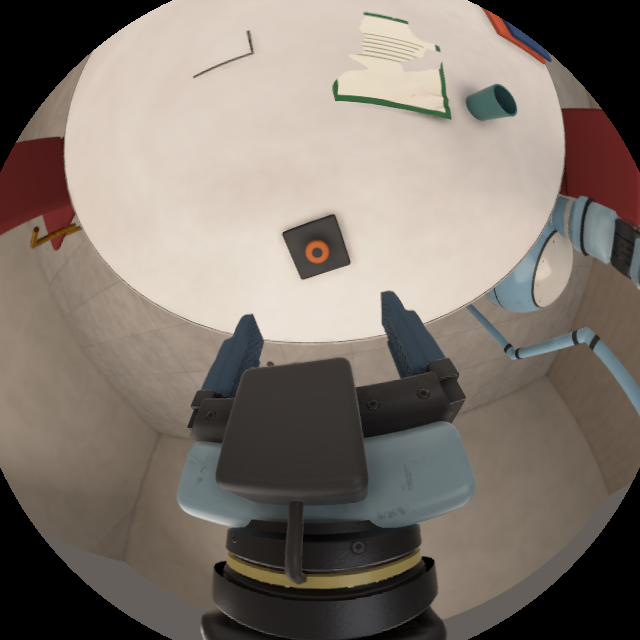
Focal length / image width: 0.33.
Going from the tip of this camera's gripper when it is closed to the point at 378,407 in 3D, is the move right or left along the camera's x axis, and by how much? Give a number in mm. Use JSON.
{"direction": "right", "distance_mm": 20}

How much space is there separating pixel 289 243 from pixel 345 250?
0.101 meters

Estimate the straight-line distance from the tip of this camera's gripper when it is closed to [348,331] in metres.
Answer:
0.329

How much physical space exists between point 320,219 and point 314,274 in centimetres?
10.3

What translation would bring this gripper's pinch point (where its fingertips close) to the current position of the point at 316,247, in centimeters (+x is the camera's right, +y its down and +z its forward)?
(-0.5, -11.8, 17.8)

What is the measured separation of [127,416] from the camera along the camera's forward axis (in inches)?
81.52

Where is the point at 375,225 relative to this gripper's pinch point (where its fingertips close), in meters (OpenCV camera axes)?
(0.101, -0.169, 0.191)

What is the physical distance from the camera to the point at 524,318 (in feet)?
4.591

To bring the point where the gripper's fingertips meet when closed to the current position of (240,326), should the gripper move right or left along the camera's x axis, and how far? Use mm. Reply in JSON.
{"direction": "left", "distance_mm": 54}

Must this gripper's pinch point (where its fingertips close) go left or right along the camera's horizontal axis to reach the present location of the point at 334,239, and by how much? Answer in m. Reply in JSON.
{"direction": "right", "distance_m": 0.027}

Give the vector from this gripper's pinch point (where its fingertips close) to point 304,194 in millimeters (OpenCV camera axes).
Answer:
(-25, -212, 160)

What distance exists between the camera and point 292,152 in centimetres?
27.4

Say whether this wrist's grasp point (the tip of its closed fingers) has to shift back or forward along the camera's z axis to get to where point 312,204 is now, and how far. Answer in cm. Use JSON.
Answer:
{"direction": "forward", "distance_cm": 17.0}

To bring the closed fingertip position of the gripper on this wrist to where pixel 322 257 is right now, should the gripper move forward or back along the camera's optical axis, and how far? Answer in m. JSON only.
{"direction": "forward", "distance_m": 0.188}

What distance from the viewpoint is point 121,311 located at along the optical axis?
50.24 inches

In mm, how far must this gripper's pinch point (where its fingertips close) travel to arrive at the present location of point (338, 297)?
279

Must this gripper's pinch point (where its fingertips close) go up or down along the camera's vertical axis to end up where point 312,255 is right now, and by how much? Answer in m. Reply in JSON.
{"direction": "up", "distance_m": 0.106}

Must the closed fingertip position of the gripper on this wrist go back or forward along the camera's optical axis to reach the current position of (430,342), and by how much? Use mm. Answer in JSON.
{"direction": "back", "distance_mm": 64}

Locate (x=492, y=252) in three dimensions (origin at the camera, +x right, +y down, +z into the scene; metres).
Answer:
(0.404, -0.158, 0.364)

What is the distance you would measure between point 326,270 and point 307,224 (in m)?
0.093
